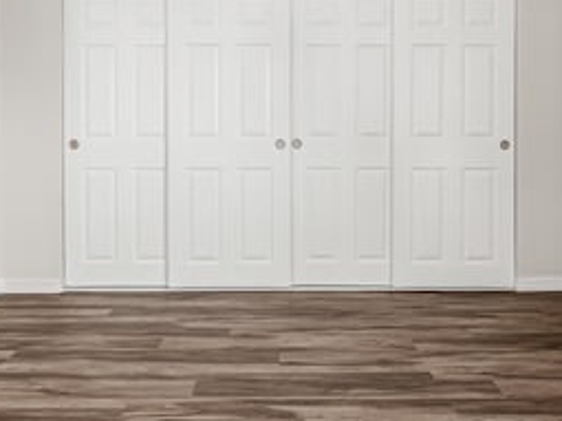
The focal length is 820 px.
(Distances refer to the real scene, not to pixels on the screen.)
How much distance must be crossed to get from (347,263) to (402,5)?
69.9 inches

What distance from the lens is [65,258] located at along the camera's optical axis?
5.56 meters

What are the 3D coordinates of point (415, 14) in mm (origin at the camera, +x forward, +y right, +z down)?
(5400, 904, -1318)

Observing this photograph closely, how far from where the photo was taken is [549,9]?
210 inches

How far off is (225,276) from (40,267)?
4.04ft

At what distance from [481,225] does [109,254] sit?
8.26 ft

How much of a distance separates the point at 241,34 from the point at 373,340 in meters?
2.29

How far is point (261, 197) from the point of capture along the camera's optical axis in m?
5.55

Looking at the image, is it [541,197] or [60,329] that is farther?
[541,197]

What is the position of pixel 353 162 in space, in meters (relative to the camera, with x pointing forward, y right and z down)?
(5.52, 0.49, -0.33)

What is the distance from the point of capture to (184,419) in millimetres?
3130

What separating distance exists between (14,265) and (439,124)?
299 cm

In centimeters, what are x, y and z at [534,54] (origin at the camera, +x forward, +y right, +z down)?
(538, 169, -104)

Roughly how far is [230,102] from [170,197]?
29.6 inches

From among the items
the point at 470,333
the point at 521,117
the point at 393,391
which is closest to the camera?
the point at 393,391

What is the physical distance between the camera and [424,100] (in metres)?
5.46

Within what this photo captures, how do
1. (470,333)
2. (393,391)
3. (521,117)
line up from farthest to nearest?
(521,117)
(470,333)
(393,391)

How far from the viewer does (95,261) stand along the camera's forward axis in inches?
220

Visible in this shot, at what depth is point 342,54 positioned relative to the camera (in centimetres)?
545

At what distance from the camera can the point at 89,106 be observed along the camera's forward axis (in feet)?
18.0

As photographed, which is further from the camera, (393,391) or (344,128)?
(344,128)

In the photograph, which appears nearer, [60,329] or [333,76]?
[60,329]

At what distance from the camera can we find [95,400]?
337cm
